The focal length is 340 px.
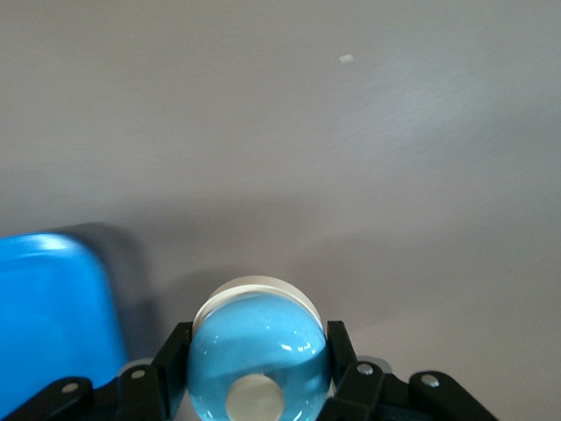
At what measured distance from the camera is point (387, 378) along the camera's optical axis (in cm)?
11.4

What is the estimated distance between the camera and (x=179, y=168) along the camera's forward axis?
0.23m

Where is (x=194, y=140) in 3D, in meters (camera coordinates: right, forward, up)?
(-0.060, 0.230, 0.048)

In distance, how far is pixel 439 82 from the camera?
22.4cm

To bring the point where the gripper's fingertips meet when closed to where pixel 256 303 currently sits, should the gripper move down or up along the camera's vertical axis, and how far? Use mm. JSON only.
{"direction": "up", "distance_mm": 26}

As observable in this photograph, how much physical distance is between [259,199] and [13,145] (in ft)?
0.57

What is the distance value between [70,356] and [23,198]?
0.12 metres

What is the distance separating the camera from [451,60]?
0.22m

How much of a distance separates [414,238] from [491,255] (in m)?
0.06

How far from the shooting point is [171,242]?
0.778 ft

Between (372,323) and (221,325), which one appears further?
(372,323)

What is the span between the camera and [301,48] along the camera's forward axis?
0.730ft

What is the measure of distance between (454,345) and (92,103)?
305mm

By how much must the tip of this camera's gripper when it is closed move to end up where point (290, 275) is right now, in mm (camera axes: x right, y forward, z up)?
(16, 75, 15)

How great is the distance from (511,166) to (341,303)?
0.490ft

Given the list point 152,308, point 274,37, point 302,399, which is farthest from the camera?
point 152,308

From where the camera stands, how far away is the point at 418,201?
0.23 m

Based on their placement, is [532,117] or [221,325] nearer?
[221,325]

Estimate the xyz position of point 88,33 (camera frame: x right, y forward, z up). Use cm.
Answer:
(-12.9, 22.3, 11.8)

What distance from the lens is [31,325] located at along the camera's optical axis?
0.24 meters

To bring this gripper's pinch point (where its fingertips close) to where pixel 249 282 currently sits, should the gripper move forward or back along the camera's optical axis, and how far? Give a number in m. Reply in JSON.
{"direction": "back", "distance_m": 0.020}

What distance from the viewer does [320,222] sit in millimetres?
235

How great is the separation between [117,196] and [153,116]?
61 millimetres

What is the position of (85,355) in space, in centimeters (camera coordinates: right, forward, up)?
(-14.2, 24.2, -10.4)

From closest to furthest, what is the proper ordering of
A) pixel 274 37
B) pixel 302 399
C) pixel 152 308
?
pixel 302 399 → pixel 274 37 → pixel 152 308

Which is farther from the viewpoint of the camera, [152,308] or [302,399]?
[152,308]

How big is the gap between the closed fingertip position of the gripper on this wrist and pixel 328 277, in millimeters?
87
